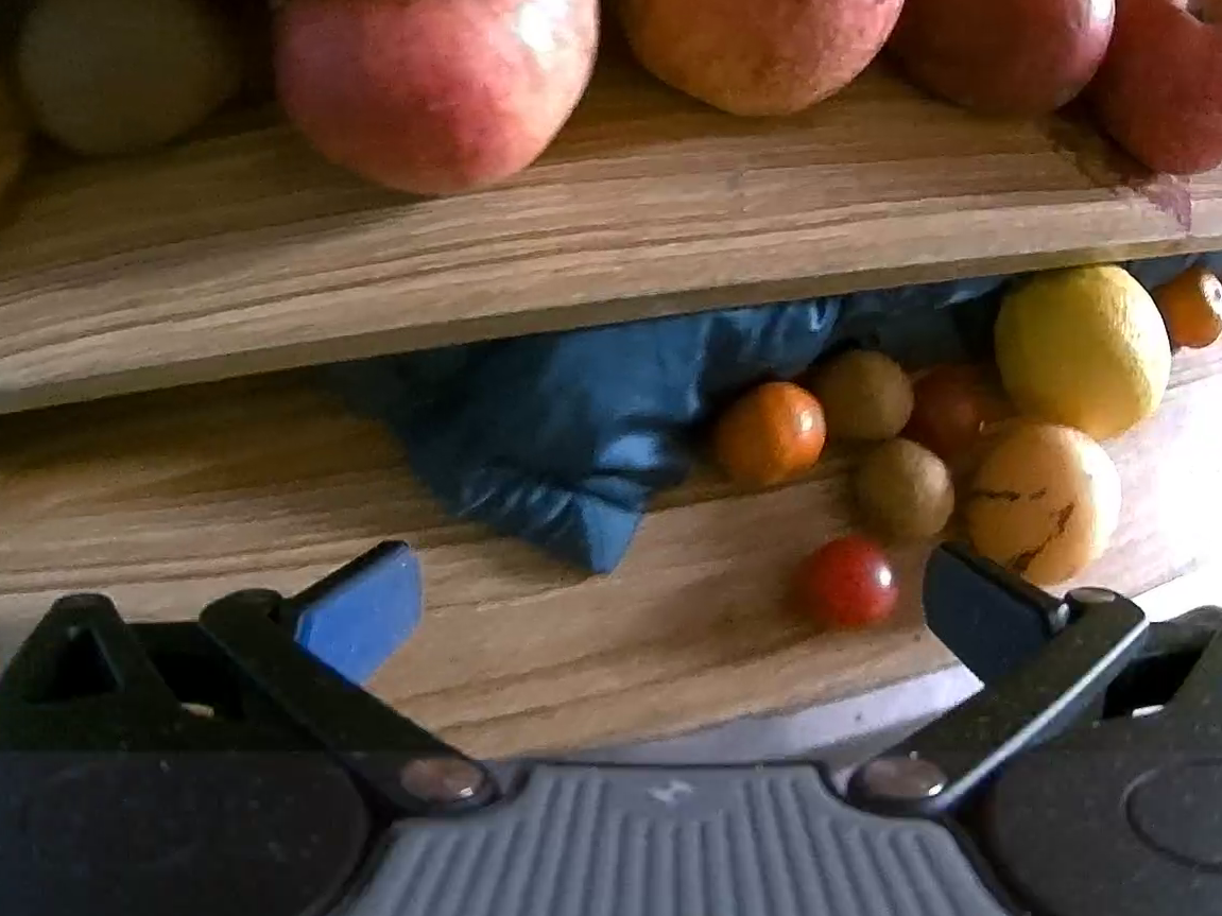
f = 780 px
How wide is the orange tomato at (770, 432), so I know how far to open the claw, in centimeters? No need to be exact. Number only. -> 3
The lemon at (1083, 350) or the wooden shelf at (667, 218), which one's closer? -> wooden shelf
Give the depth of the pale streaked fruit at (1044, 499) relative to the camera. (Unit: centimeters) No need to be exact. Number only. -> 19
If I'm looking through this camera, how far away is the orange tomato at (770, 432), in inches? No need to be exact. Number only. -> 8
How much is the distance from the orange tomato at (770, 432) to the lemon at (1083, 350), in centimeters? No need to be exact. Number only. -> 10
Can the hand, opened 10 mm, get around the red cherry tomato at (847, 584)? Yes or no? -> no
